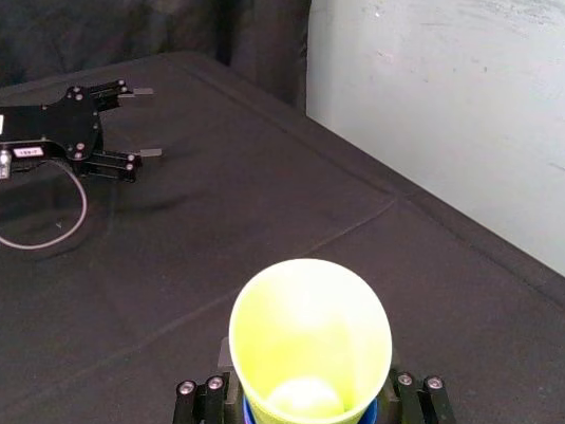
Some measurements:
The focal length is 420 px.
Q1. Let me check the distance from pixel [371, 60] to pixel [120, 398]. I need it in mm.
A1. 756 millimetres

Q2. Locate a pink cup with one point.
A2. Not in frame

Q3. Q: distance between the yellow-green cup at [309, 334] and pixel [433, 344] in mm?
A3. 185 millimetres

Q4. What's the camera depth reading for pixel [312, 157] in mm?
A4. 528 millimetres

